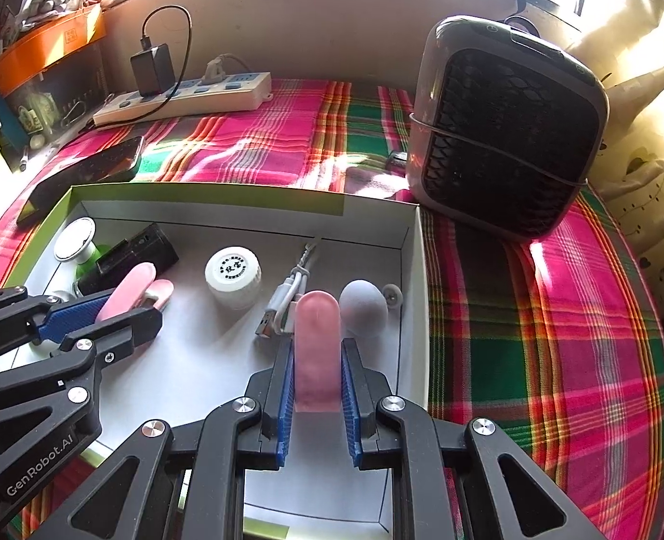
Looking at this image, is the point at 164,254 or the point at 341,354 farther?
the point at 164,254

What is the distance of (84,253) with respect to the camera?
0.130 metres

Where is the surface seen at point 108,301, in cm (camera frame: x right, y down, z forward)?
(-10.7, 1.5, 11.3)

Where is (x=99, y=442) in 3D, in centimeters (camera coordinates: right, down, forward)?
(-11.1, 8.4, 9.1)

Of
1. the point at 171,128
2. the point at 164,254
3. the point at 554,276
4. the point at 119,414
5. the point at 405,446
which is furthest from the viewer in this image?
the point at 171,128

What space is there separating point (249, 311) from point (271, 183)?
3.97 inches

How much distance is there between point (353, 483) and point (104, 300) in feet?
0.466

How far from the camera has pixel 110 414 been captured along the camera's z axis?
0.103 m

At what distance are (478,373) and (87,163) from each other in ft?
1.218

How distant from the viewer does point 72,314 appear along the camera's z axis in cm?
9.7

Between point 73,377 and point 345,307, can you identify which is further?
point 345,307

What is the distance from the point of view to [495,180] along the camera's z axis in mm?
148

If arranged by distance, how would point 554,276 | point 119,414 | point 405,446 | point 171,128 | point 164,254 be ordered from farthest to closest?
point 171,128, point 554,276, point 164,254, point 119,414, point 405,446

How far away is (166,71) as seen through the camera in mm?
274

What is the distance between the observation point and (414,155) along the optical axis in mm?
170

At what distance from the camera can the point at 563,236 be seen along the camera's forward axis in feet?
0.646

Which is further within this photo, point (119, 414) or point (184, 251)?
point (184, 251)

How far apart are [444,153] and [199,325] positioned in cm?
16.1

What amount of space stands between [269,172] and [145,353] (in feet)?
0.493

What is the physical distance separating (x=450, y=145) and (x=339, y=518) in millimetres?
188

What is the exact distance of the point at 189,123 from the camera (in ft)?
0.881

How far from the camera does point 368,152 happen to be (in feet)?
0.777

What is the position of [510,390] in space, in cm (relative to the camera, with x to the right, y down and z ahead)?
(9.3, 6.1, 12.4)
